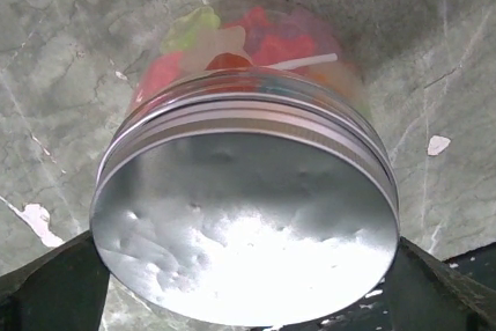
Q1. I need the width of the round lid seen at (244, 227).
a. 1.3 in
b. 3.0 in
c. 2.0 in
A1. b

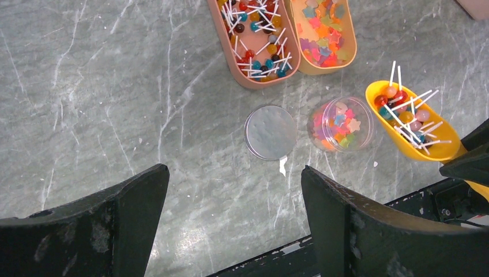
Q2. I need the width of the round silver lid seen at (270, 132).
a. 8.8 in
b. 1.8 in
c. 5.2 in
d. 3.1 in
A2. d

